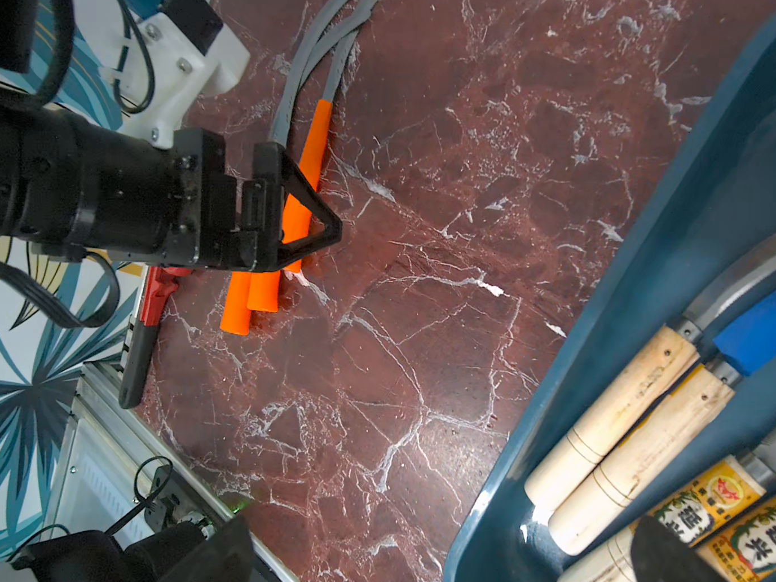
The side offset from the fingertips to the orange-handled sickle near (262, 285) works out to 16.4 cm to the left.
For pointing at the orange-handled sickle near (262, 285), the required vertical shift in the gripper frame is down.
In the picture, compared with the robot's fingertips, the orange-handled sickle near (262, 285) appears higher.
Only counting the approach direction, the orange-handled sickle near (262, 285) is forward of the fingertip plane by 26.1 cm.
